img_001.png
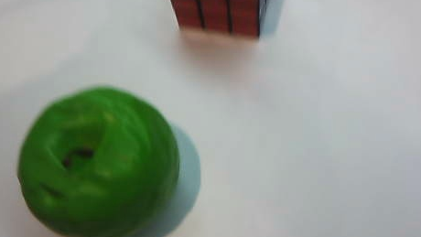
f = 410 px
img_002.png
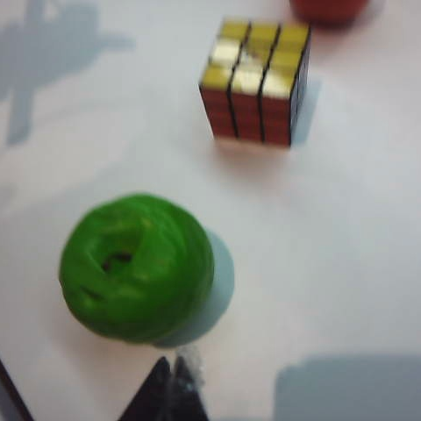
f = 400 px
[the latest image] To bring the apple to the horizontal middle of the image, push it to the right.
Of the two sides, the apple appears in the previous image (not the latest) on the left.
